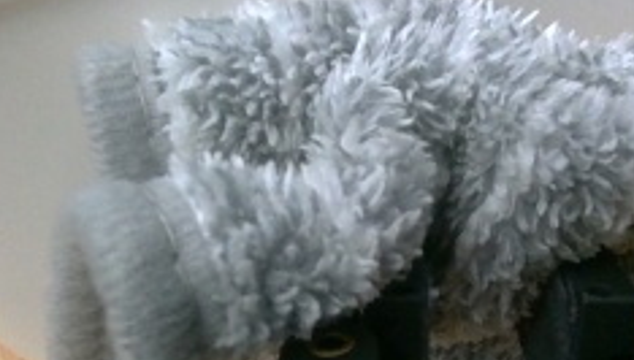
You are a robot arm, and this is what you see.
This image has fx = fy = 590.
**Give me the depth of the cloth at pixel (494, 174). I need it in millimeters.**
about 75 millimeters

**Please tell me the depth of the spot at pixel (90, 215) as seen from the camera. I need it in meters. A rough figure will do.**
about 0.08 meters

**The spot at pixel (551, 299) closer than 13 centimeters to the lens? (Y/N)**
Y

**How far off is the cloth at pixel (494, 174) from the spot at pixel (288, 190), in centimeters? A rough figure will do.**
about 3 centimeters

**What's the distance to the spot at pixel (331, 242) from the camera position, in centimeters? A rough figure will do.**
about 7 centimeters

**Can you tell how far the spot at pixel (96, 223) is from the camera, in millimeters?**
about 75 millimeters

